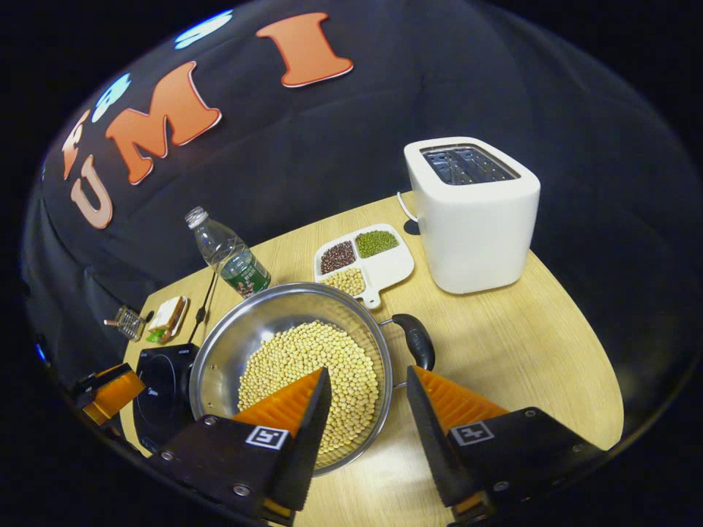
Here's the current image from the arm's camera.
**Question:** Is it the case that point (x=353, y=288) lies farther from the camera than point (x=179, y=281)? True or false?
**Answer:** false

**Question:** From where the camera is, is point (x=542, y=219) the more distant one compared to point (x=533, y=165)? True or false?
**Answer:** true

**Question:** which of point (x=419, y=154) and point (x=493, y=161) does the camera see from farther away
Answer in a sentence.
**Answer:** Point (x=419, y=154) is further away.

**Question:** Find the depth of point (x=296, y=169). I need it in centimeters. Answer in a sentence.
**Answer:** The camera is 53.4 centimeters from point (x=296, y=169).

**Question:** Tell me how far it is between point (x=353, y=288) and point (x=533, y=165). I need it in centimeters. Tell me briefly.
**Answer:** About 58.0 centimeters apart.

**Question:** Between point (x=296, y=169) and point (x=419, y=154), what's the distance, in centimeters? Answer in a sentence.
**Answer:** I get 36.0 centimeters.

